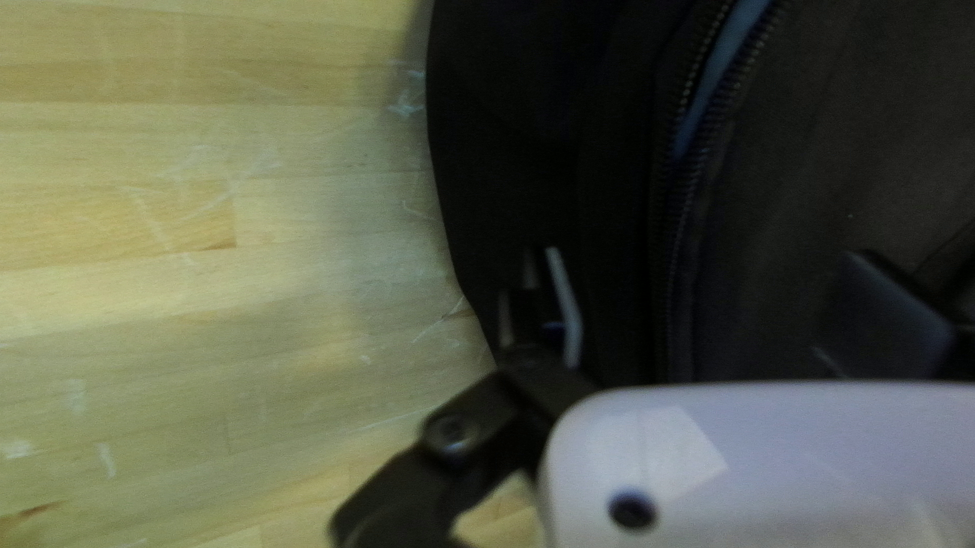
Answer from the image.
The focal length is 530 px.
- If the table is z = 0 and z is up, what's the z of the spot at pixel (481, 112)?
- About 1.5 inches.
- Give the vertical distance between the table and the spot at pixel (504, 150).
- About 1.9 inches.
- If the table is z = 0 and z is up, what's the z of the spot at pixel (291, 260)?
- About 0.0 inches.
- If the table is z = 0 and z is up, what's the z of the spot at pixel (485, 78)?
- About 1.7 inches.
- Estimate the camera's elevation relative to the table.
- About 8.1 inches.
